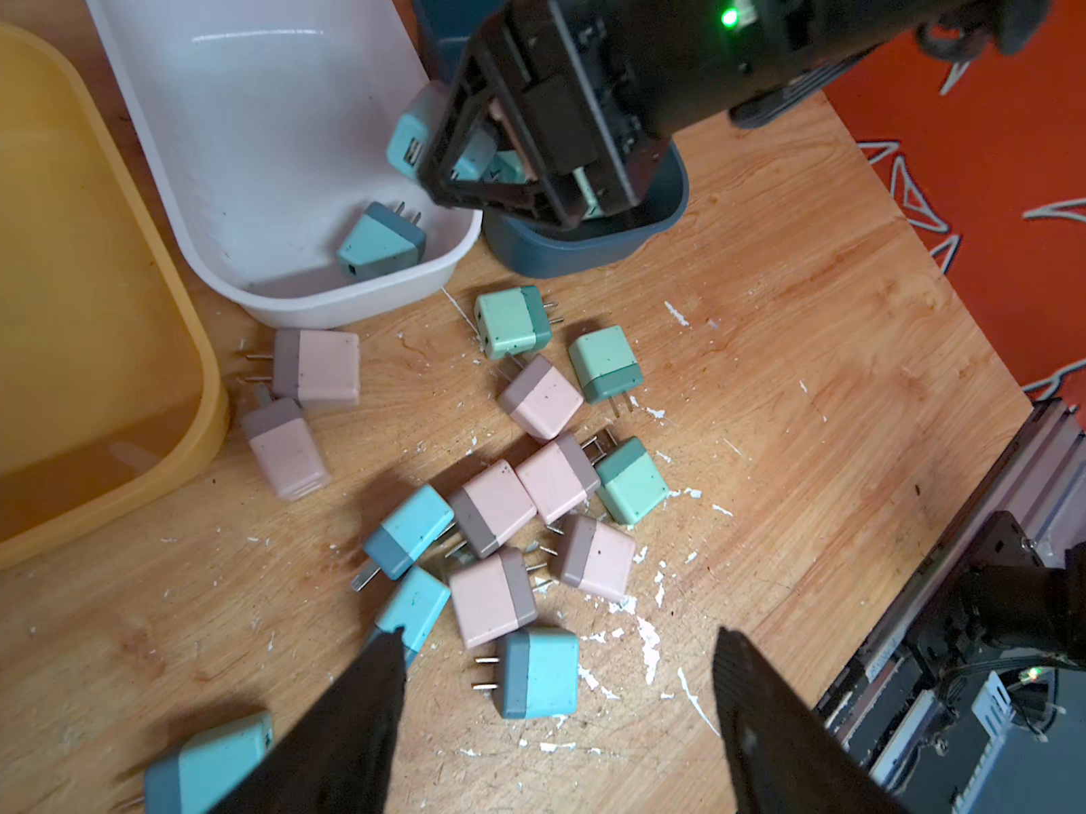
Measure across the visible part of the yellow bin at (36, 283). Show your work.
Real span ~ 22.3 cm
Edges: (63, 55), (63, 543)
Span in the image = 543 - 55 = 488 px
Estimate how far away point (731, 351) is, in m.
0.406
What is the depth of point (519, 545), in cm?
30.2
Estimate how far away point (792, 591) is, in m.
0.360
